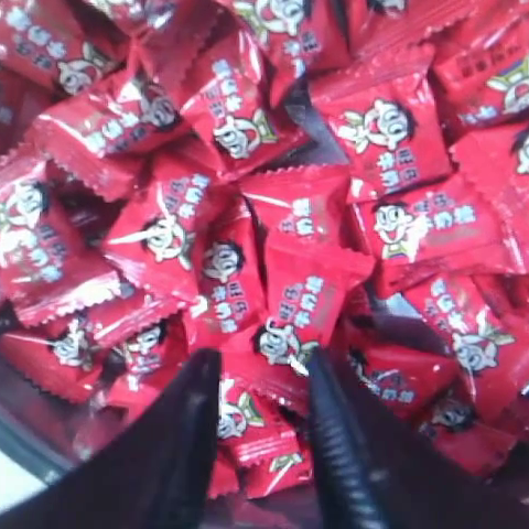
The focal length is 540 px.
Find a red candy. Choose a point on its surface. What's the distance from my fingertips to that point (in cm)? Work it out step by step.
Where the fingertips would meet: pixel (266, 385), depth ≈ 12.0 cm
Red candy: pixel (376, 105), depth ≈ 13.0 cm
Ahead = object depth − fingertip depth = 13.0 − 12.0 = 1.0 cm
Right of the fingertips ≈ 2.6 cm
Down from the fingertips ≈ -6.4 cm
Distance = √(ahead² + right² + down²) = √(1.0² + 2.6² + (-6.4)²) = 7.0 cm
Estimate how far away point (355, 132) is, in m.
0.133
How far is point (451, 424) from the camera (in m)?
0.148
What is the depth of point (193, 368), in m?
0.103
